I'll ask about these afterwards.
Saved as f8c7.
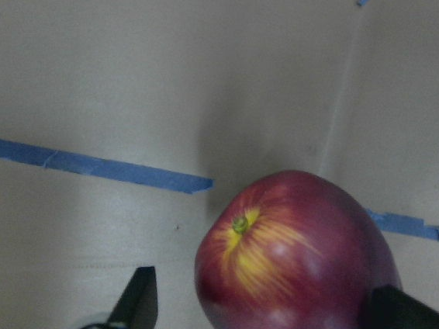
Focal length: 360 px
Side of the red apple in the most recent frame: right.
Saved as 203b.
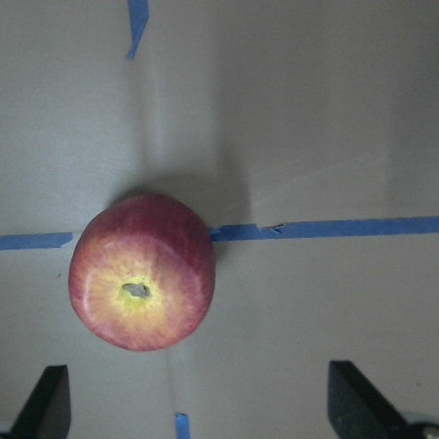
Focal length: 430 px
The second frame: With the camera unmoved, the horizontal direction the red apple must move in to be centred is right.
